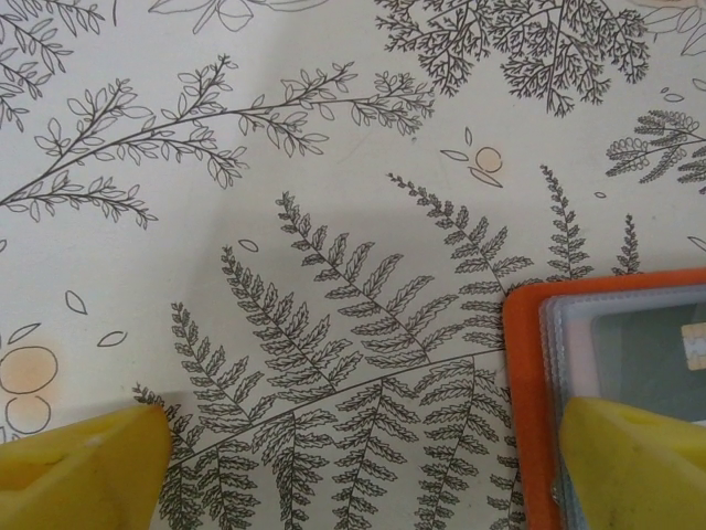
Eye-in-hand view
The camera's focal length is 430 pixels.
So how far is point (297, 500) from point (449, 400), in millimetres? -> 44 mm
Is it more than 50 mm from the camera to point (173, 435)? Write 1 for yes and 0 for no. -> 1
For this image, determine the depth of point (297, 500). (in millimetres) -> 103 mm
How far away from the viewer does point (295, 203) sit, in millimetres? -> 110 mm
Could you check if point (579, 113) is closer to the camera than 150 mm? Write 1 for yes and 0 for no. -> 1
